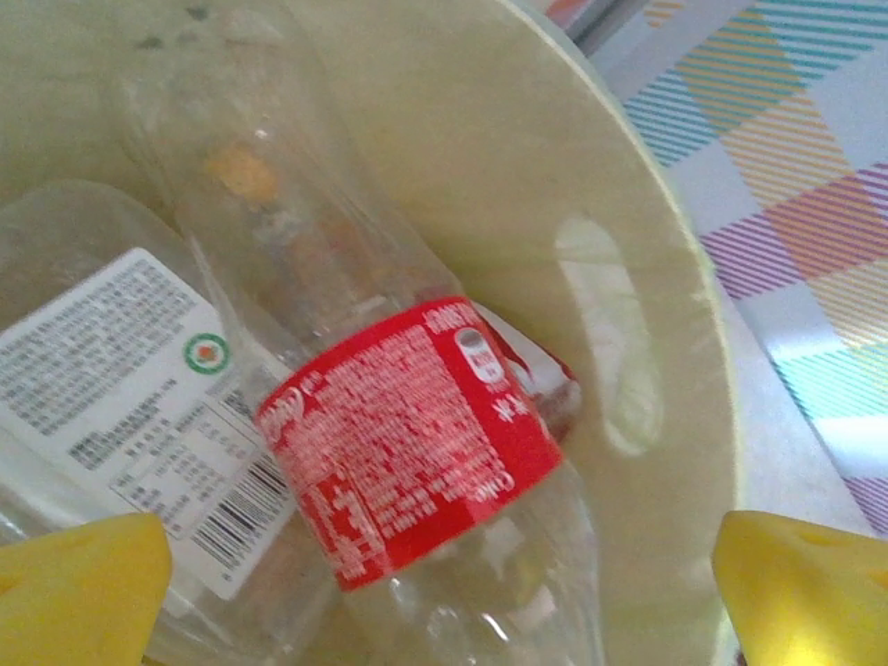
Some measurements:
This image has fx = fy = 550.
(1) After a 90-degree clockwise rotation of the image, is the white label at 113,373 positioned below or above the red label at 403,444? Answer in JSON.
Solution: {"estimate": "above"}
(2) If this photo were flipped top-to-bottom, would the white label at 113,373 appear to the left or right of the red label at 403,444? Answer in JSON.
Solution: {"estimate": "left"}
